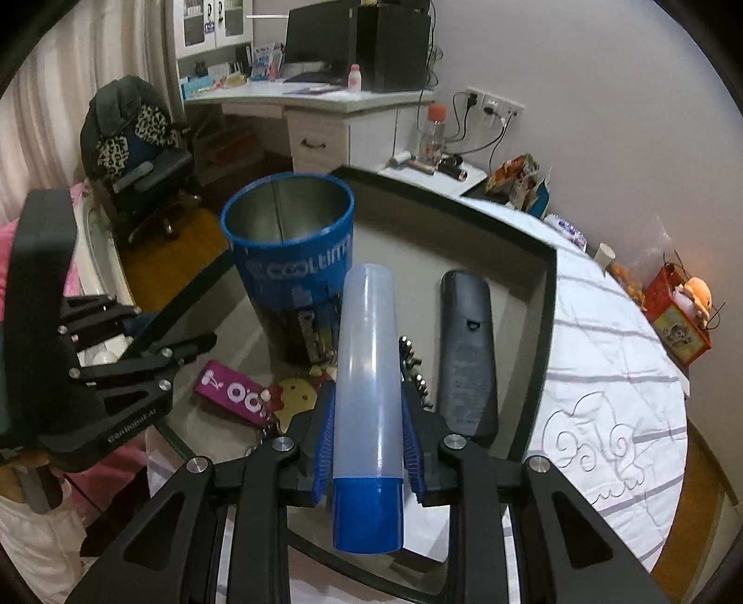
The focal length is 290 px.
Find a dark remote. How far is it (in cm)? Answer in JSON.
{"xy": [467, 353], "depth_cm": 18.8}
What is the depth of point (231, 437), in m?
0.157
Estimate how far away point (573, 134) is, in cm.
62.4
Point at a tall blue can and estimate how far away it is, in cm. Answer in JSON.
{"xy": [290, 260], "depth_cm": 10.9}
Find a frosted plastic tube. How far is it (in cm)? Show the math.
Pixel: (369, 372)
Endpoints: (334, 409), (402, 408)
Span in pixels = sqrt((402 - 334)^2 + (409 - 408)^2) = 68 px
Real span ≈ 2.6 cm
Distance = focal length * real span / span in pixels = 290 * 2.6 / 68 = 11.1 cm
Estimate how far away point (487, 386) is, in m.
0.175
